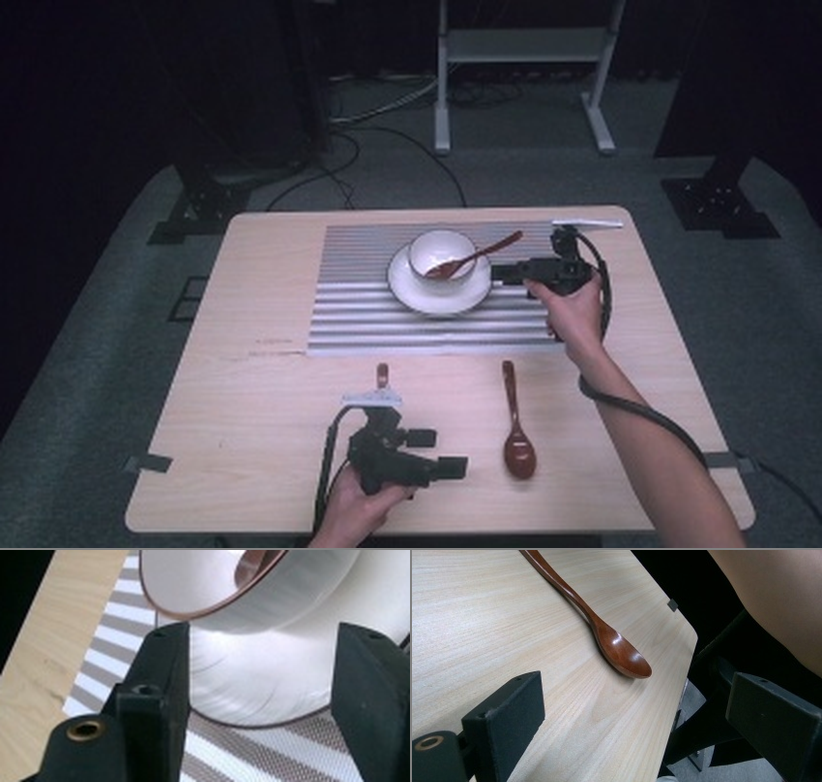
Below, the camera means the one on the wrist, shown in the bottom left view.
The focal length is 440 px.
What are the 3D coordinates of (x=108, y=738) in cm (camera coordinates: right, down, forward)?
(-1.5, 1.1, 7.0)

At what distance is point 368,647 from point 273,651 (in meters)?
0.14

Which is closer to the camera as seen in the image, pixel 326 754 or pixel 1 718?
pixel 326 754

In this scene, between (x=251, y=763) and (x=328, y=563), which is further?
(x=251, y=763)

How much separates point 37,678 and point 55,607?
82mm

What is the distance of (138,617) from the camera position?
35.2 centimetres

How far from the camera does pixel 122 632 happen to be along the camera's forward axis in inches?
14.37

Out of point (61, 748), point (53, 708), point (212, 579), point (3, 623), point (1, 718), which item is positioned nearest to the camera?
point (61, 748)

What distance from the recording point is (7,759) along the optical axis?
1.483 feet

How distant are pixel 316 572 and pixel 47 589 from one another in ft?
1.44

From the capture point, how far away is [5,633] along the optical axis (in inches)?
40.39

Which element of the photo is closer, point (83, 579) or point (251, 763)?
point (251, 763)

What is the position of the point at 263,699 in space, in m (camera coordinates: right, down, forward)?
(0.028, 0.016, 0.214)

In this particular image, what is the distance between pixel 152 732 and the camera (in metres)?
0.08

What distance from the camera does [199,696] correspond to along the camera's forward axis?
0.758 ft

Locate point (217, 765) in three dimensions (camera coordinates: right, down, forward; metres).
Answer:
(0.007, 0.053, 0.243)

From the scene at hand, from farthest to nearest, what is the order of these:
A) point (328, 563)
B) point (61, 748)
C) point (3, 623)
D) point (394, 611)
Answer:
point (3, 623) > point (394, 611) > point (328, 563) > point (61, 748)

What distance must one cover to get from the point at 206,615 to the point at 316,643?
6.7 cm

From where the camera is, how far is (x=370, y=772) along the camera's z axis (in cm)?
8.6

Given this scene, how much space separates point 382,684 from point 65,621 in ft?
1.38

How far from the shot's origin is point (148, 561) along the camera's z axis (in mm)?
218

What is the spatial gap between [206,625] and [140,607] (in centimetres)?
18.7

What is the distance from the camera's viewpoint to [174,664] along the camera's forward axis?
0.09 meters
